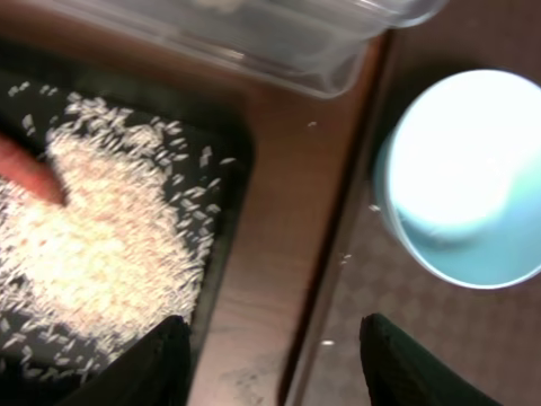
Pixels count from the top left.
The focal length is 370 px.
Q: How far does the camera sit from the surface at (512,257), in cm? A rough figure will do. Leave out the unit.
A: 22
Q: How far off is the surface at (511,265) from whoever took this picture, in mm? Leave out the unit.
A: 218
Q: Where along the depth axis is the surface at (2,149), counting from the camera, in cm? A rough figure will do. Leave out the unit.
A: 19
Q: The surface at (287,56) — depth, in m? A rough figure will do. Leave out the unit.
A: 0.23
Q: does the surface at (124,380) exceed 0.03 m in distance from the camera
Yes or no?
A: Yes.
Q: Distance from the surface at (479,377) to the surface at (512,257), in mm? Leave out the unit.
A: 93
